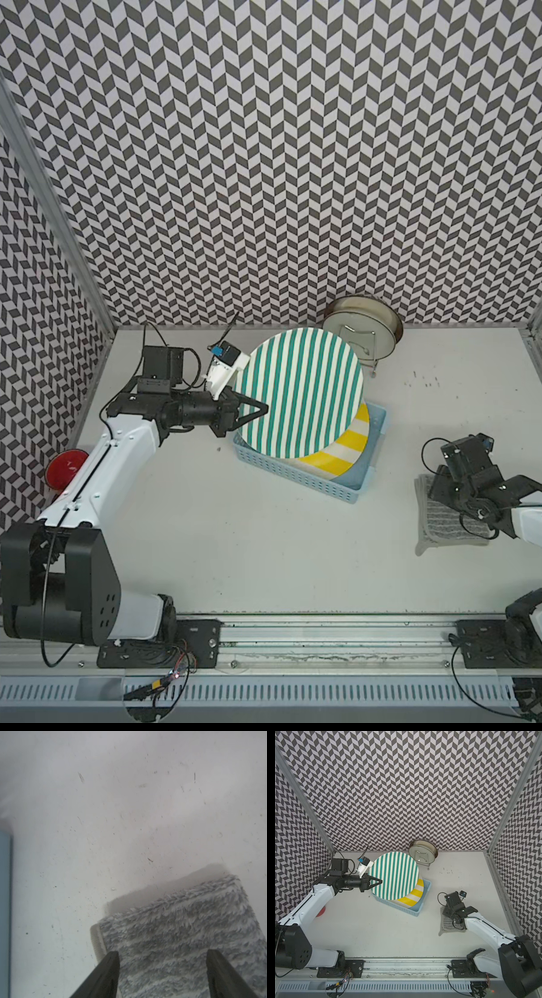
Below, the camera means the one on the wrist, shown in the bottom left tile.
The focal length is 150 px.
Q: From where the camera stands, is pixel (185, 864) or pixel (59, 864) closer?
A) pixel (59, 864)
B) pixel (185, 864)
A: B
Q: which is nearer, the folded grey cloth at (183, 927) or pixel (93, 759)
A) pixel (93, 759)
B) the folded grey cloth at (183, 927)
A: B
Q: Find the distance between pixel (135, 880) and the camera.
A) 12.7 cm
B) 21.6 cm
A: A
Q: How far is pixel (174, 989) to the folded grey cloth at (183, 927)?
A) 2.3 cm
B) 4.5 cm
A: B
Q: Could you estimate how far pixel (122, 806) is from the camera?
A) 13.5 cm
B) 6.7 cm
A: A
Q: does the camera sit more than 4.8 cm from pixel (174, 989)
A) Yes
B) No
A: A
